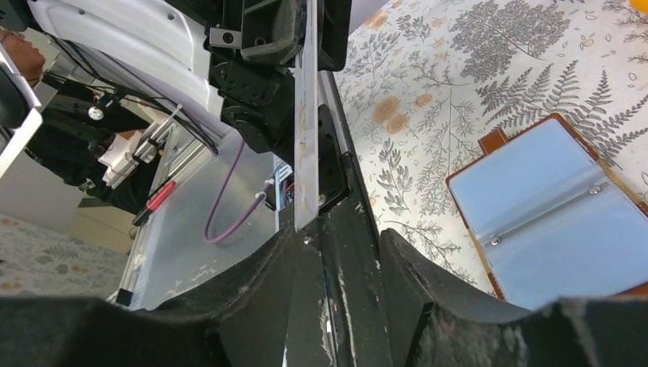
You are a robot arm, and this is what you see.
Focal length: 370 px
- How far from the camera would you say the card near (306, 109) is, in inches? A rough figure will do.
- 6 in
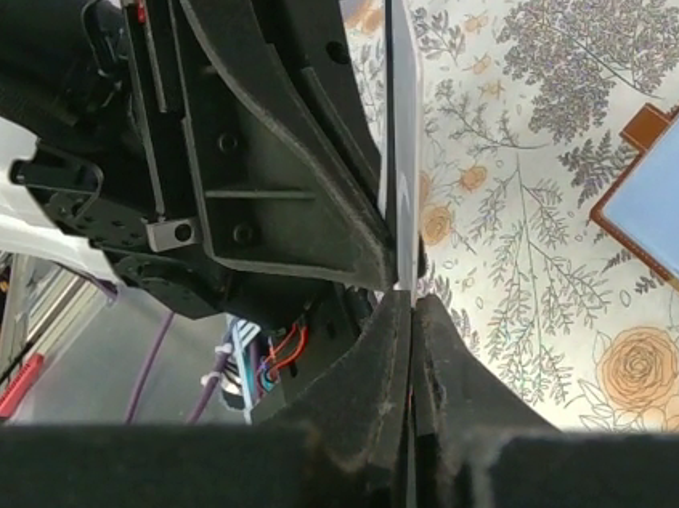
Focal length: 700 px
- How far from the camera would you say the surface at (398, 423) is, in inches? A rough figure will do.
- 3 in
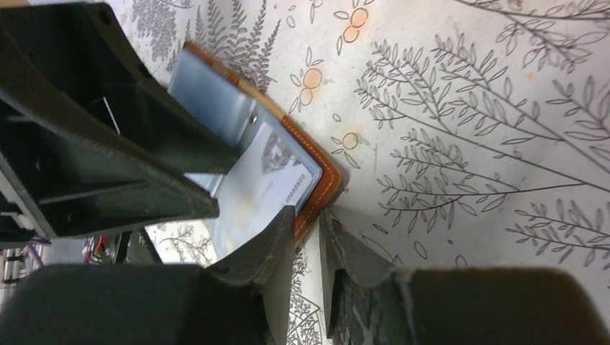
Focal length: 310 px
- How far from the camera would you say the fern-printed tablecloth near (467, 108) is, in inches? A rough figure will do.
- 4 in
